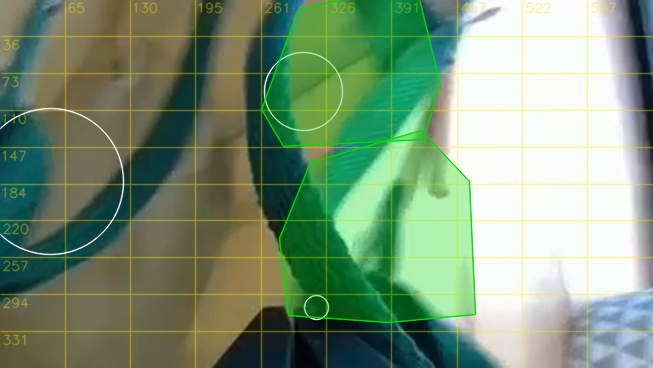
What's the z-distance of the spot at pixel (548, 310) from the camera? 0.420 m.
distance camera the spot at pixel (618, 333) 0.395 m.
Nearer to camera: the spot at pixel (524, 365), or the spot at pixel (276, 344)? The spot at pixel (276, 344).
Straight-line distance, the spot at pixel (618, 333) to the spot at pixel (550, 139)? 0.150 m.
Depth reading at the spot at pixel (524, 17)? 0.503 m.
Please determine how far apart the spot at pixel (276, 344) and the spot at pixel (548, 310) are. 0.372 m.
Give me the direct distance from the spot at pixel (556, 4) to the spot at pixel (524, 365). 0.306 m.
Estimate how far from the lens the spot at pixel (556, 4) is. 0.540 m.
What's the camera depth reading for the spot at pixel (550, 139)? 0.478 m.
